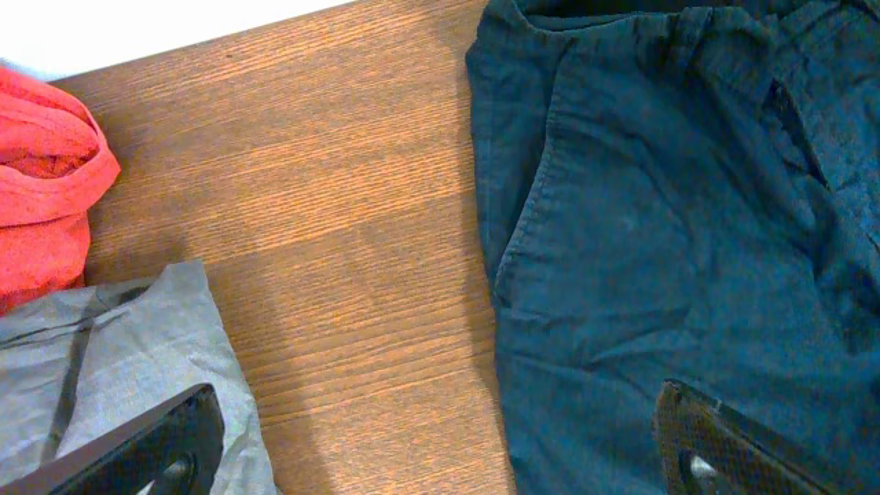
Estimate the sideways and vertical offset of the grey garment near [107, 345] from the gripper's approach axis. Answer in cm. Go 16.9cm left and 7.2cm down.
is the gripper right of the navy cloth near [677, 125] nope
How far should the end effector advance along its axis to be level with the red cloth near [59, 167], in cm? 18.7cm along the approach axis.
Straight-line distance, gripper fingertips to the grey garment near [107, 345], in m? It's 0.214m.
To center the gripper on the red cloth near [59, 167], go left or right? Left, I think.
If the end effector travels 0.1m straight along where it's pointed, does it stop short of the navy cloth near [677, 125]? yep
